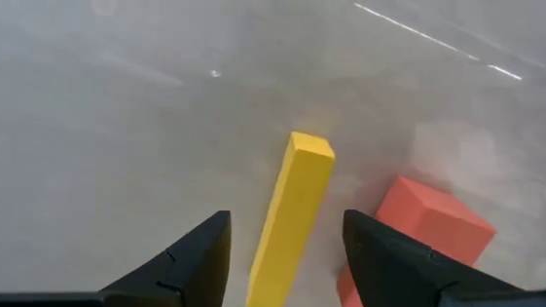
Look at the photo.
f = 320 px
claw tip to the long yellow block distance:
0.5 centimetres
